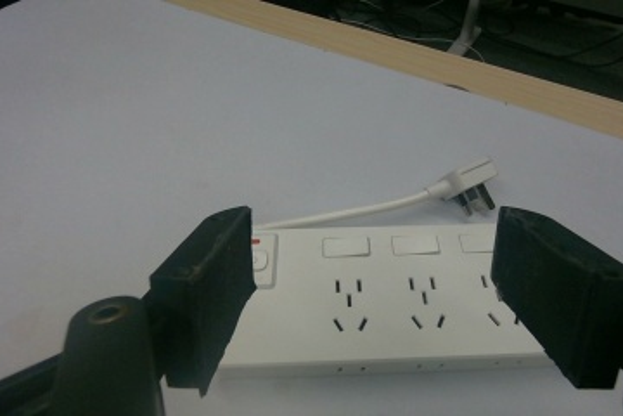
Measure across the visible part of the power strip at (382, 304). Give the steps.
Real span ≈ 8.6 cm
Endpoints: (380, 228), (384, 372)
Span in pixels = √((384 - 380)² + (372 - 228)²) = 144 px
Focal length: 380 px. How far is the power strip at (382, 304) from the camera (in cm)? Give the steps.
Distance from the camera = focal length · real span / span in pixels = 380 · 8.6 / 144 = 22.7 cm
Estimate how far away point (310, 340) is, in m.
0.204
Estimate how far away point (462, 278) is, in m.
0.226
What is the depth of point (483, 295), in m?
0.220
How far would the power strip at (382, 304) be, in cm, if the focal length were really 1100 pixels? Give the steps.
Distance from the camera = focal length · real span / span in pixels = 1100 · 8.6 / 144 = 65.7 cm
